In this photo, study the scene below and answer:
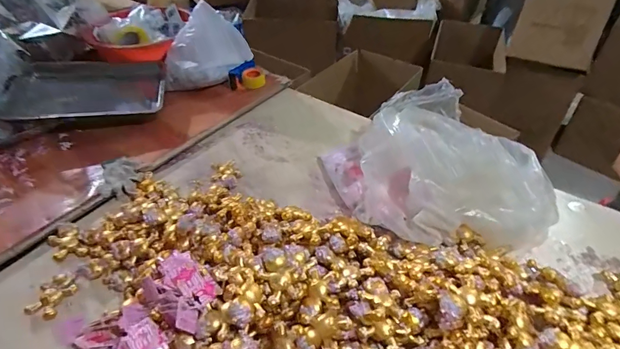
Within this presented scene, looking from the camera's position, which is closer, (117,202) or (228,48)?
(117,202)

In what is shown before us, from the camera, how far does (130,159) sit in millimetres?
1100

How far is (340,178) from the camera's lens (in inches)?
40.98

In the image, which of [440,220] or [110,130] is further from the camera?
[110,130]

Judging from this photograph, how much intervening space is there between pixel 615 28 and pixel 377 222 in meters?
2.019

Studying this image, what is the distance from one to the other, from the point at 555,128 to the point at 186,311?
7.491 ft

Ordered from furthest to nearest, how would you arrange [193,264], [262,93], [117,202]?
[262,93] > [117,202] > [193,264]

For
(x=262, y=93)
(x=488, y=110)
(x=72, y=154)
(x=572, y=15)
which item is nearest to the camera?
(x=72, y=154)

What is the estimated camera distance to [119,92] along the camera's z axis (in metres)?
1.487

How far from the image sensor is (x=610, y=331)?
0.748 meters

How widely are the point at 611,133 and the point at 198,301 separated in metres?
2.422

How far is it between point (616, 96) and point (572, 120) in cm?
23.4

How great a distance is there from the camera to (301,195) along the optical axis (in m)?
1.073

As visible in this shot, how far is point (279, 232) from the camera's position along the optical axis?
33.76 inches

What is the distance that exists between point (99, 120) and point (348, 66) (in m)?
1.223

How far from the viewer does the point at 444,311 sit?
0.690 meters

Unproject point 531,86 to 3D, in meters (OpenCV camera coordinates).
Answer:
(1.176, -0.469, 2.074)

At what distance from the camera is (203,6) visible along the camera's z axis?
1440 millimetres

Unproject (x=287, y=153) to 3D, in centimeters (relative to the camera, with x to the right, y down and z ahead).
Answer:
(-7.2, -6.7, 118.9)

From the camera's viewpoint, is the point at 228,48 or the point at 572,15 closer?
the point at 228,48

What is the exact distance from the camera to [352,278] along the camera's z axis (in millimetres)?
774

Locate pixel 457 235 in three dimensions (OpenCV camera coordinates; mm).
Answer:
(355, 148, 936)

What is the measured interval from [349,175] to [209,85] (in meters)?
0.772
